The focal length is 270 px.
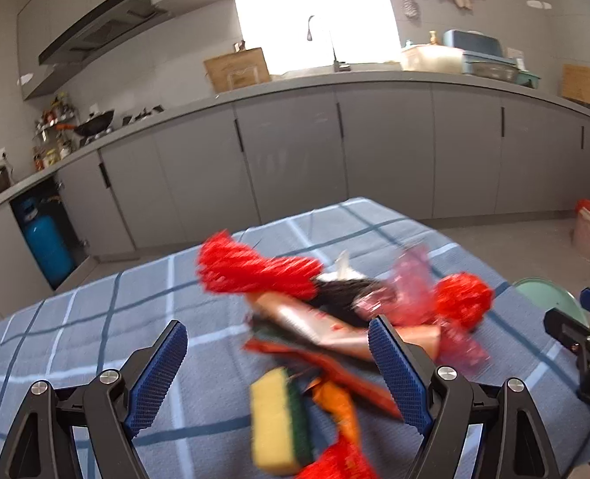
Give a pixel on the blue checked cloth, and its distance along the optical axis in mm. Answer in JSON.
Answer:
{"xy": [72, 348], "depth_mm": 253}

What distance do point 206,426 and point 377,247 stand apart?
301mm

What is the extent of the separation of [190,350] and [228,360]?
0.05 m

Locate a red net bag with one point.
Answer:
[251,269]

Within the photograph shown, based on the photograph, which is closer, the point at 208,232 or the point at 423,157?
the point at 423,157

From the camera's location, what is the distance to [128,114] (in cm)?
153.3

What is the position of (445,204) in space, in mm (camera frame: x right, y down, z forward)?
(742, -178, 1180)

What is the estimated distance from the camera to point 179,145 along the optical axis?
1.12m

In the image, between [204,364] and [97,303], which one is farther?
[97,303]

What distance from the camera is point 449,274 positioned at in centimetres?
29.1

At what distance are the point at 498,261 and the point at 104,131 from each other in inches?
87.27

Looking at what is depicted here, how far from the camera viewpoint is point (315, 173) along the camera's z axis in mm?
1162

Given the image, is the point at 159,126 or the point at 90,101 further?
the point at 90,101

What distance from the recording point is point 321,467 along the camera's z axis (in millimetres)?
117

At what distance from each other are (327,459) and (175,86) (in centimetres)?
192.4

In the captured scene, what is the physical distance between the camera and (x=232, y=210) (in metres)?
1.28

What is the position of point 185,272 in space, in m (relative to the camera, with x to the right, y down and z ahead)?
(-0.161, 0.048, 0.373)

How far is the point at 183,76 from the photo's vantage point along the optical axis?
141.9 cm

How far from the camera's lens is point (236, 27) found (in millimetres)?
1260
